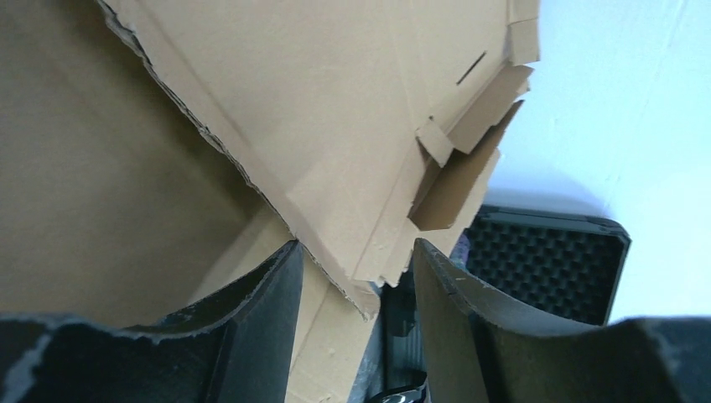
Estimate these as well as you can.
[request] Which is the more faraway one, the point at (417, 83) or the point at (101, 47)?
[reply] point at (417, 83)
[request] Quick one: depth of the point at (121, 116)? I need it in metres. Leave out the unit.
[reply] 0.098
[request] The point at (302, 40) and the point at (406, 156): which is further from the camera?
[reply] point at (406, 156)
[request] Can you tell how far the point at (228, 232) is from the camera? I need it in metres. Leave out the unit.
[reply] 0.139
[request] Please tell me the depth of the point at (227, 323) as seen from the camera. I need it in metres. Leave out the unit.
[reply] 0.069
